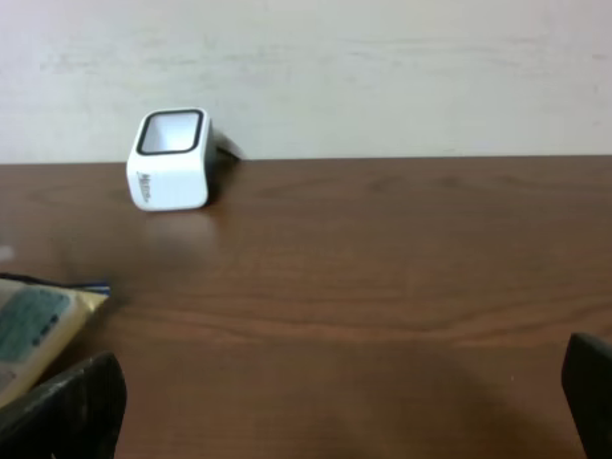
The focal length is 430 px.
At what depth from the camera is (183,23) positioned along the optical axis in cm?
53.5

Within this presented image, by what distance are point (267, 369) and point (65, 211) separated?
36.6 cm

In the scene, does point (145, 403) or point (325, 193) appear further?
point (325, 193)

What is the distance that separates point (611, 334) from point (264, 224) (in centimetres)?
32.5

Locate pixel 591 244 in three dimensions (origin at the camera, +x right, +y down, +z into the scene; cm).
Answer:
(27.1, 1.5, 38.9)

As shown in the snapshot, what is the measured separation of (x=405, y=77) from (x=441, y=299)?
12.09 inches

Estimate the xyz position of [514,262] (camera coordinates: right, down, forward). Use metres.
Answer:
(0.189, 0.030, 0.378)

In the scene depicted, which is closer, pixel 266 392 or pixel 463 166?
pixel 266 392

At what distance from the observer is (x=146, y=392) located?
0.30m

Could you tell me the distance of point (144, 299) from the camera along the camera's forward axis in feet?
1.25

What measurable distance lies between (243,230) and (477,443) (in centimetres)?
30.1

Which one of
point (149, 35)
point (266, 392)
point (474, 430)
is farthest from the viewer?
point (149, 35)

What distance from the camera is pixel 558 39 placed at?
18.85 inches

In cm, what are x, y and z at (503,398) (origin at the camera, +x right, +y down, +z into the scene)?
(12.5, 10.7, 26.4)

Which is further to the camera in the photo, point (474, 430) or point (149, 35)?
point (149, 35)

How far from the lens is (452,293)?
0.35 m

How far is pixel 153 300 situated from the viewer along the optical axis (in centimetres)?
37.7

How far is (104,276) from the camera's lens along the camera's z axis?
0.41m

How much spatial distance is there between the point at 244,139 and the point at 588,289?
449mm

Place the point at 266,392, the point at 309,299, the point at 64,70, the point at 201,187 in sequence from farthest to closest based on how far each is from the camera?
1. the point at 64,70
2. the point at 201,187
3. the point at 309,299
4. the point at 266,392

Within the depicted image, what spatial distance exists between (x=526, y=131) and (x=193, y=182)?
1.385 feet

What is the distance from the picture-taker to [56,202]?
55.5 centimetres

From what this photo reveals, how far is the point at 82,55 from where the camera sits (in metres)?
0.57
